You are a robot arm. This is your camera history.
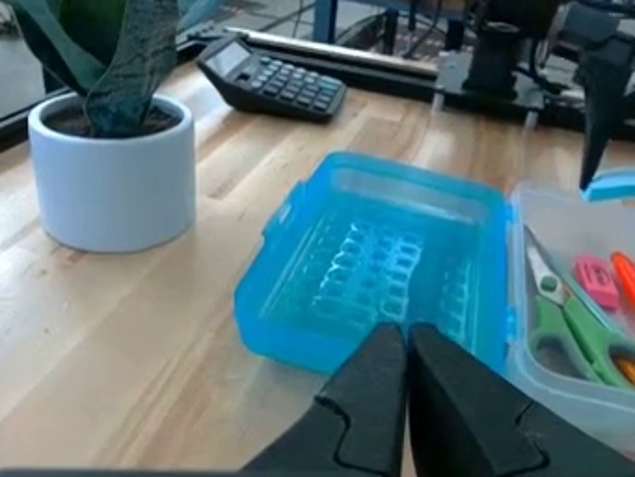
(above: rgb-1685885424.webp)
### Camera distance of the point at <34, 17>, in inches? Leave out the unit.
12.7

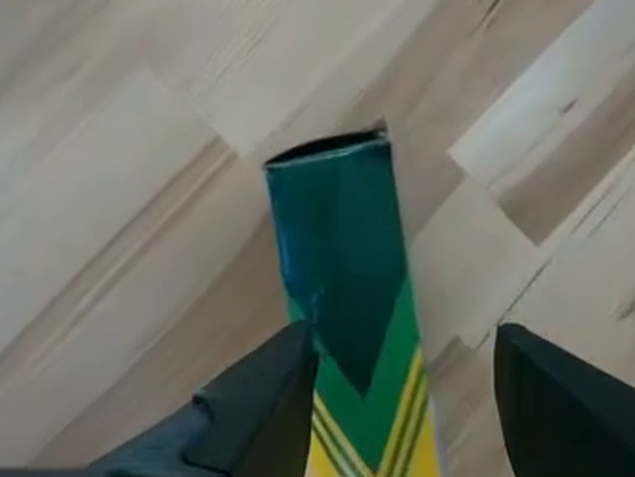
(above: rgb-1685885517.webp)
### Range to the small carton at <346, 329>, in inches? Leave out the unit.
5.9

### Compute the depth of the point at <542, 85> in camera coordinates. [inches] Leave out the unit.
7.8

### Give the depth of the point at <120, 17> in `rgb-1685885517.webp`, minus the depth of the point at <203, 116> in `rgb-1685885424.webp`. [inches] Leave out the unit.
-17.1

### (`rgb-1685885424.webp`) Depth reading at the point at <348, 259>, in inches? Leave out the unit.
15.8

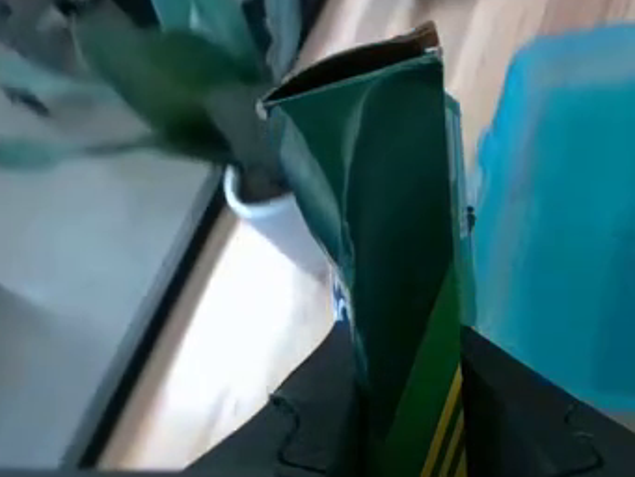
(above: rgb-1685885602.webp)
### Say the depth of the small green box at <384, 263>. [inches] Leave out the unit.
3.0

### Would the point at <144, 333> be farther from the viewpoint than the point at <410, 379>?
yes

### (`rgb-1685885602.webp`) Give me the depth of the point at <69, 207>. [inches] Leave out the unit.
113.1

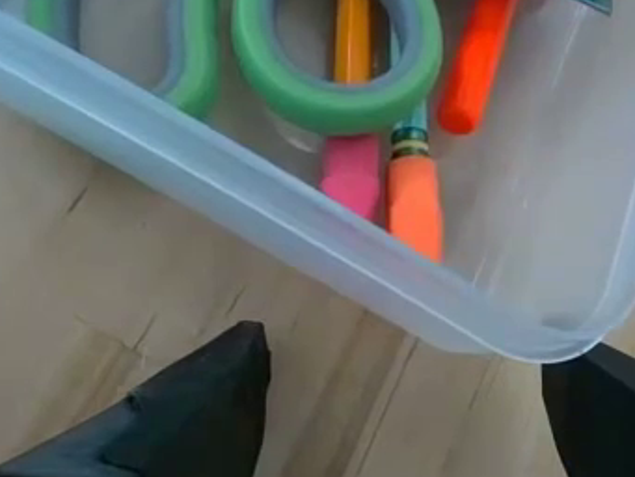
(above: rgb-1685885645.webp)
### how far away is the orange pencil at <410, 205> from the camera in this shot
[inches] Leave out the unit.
4.3

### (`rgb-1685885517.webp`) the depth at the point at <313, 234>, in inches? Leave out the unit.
6.0

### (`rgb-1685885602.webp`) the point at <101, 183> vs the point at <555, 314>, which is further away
point at <101, 183>

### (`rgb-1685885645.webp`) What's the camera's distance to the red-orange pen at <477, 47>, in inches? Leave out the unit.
5.1

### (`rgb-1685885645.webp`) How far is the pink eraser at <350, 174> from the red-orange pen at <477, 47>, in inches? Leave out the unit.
1.7

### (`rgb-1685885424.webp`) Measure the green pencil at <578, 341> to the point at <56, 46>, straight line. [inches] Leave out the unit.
12.8

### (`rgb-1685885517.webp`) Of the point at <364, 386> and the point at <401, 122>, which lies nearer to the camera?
point at <364, 386>

